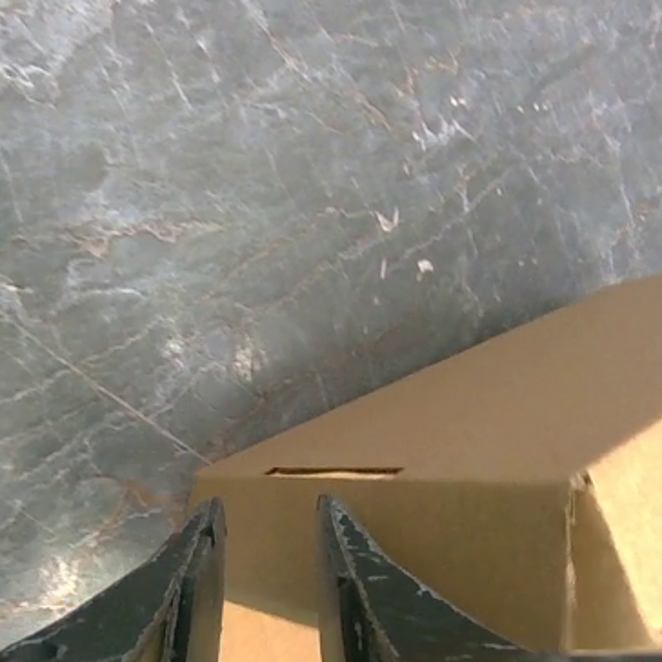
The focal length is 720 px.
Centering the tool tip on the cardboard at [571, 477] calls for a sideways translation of 4.6 cm to the right.
